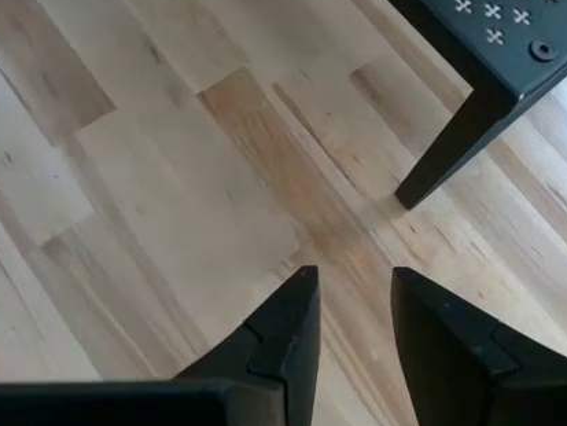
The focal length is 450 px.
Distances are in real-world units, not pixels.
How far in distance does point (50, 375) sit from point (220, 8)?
9.80 inches

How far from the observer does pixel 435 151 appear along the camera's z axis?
21.0cm

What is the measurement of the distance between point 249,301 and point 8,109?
7.37 inches

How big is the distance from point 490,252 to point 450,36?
0.539 feet

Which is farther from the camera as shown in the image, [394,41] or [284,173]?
[394,41]

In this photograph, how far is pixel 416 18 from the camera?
161mm

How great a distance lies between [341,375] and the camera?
0.248 metres

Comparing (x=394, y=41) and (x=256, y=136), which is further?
(x=394, y=41)

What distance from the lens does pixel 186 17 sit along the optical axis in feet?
1.010

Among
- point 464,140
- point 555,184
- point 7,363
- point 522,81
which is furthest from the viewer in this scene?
point 555,184

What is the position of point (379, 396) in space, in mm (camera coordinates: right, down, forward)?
(54, 102, 245)

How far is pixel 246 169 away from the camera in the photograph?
27.9 centimetres

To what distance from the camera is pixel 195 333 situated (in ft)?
0.822

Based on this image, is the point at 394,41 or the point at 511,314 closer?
the point at 511,314

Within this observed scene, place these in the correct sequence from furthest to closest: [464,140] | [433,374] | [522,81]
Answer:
[464,140] > [522,81] > [433,374]

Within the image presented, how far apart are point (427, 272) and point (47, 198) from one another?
22.8cm

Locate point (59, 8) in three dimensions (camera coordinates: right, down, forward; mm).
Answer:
(-147, -135, 304)

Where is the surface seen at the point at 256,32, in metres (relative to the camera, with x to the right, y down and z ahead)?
(-0.018, -0.125, 0.307)

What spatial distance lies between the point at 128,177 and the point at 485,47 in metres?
0.208

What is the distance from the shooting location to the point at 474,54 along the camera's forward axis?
0.149m

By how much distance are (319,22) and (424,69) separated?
0.082m

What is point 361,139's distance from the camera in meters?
0.289

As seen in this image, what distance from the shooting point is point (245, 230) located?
268 mm
